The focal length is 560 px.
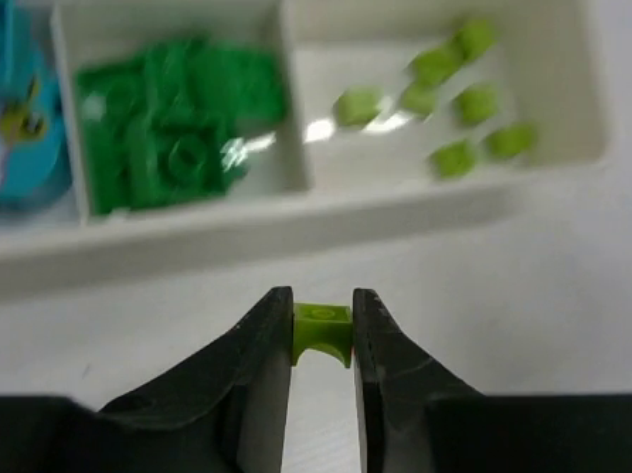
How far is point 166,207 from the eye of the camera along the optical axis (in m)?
0.227

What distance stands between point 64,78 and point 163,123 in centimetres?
3.9

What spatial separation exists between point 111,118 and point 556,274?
23.9 cm

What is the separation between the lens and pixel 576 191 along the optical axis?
1.014ft

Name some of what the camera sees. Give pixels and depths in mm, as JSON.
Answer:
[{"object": "dark green bricks", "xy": [182, 126], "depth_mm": 235}, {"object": "white tray", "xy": [323, 215], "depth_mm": 272}]

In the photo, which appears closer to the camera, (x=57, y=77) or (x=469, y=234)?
(x=57, y=77)

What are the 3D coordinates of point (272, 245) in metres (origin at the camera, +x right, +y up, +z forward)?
(-0.020, -0.004, 0.267)

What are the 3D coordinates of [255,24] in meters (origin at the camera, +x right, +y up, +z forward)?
(-0.024, 0.086, 0.228)

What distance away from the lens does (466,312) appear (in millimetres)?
287

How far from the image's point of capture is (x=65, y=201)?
0.231 metres

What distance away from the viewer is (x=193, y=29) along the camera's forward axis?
0.225m

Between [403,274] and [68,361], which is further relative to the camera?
[403,274]

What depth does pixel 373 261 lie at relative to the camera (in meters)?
0.278

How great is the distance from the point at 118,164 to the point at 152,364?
0.291 ft

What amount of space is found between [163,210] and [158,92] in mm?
51

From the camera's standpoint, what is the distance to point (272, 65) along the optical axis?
247mm

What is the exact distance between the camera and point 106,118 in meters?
0.232

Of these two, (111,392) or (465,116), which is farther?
(465,116)
